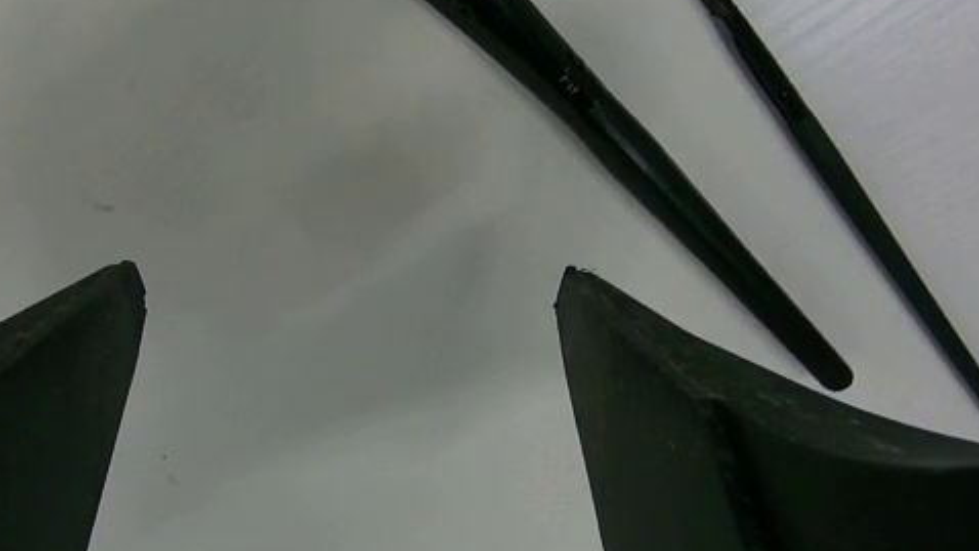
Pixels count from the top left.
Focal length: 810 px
the thin black pencil @ (x=836, y=193) forward distance from tips along the gripper's pointing direction: 0.028 metres.
finger-to-fluffy black brush @ (x=541, y=60) gap: 0.059 metres.
sideways offset of the thin black pencil @ (x=836, y=193) from fingertips: 0.106 metres right.
